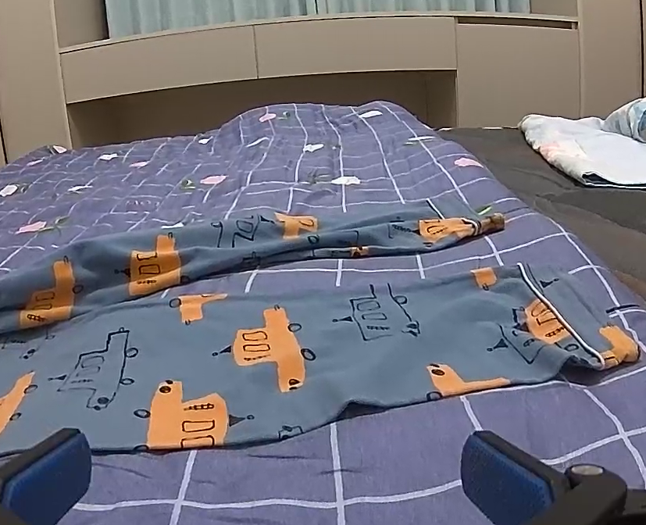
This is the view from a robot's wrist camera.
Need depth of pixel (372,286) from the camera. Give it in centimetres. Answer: Somewhere near 44.8 cm.
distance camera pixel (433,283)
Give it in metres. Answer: Close to 0.444 m.
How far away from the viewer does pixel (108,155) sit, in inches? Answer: 50.4 in from the camera.
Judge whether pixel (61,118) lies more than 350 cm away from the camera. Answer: no
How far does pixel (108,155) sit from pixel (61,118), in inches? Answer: My estimate is 31.1 in.
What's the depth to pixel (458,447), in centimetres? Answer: I'd say 25.6 cm.
